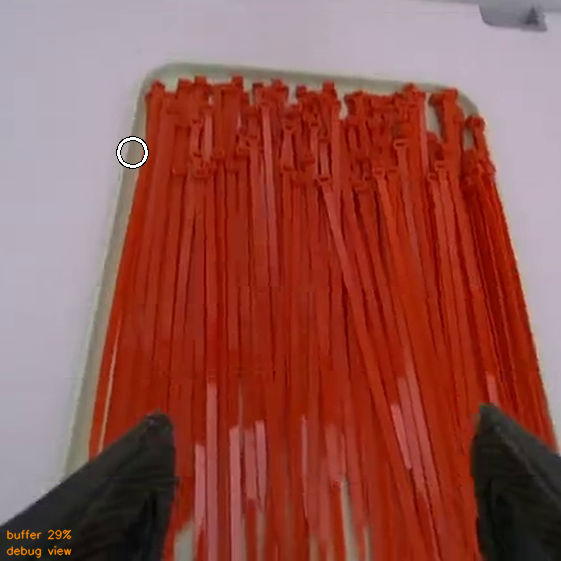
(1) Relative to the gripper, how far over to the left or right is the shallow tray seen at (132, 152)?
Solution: 128 millimeters to the left
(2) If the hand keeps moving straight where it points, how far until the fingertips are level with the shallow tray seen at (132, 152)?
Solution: 269 millimeters
